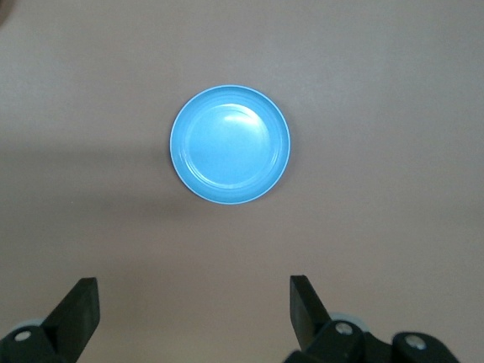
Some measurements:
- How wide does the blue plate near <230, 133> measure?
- 19.7 cm
